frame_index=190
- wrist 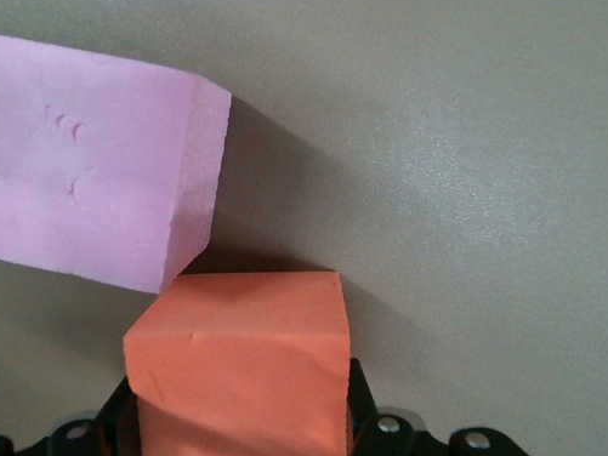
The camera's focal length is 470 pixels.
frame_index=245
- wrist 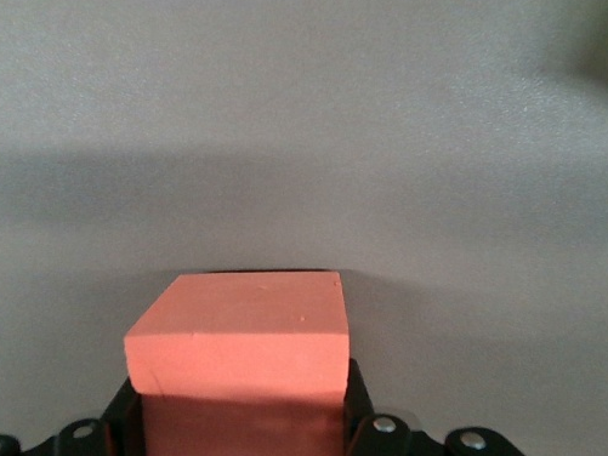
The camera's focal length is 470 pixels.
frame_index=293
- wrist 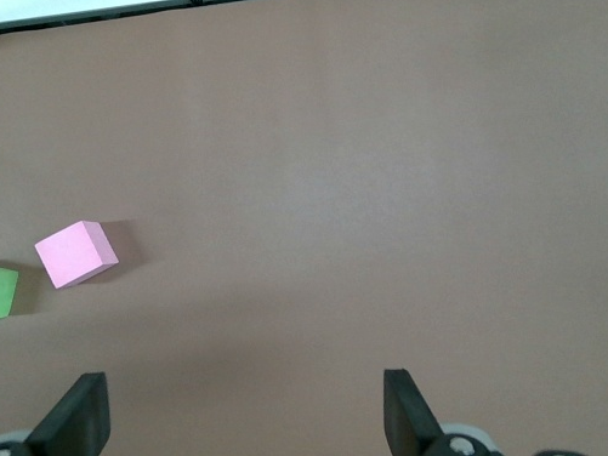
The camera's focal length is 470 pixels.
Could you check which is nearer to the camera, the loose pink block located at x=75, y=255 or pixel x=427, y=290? loose pink block located at x=75, y=255
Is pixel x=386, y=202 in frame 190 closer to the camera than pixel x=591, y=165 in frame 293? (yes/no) yes
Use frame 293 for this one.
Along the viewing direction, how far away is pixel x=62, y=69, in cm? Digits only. 60.3
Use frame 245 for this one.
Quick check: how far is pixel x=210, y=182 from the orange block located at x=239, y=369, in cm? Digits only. 8.6
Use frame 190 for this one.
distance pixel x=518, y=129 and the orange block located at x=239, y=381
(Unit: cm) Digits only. 13.0
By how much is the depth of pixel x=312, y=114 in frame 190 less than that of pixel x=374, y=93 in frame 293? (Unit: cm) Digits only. 45.3
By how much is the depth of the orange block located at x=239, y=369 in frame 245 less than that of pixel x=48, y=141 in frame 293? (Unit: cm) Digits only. 47.3
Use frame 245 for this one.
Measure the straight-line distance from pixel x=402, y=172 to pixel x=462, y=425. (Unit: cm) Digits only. 10.8
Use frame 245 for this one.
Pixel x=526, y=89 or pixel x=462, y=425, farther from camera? pixel x=462, y=425
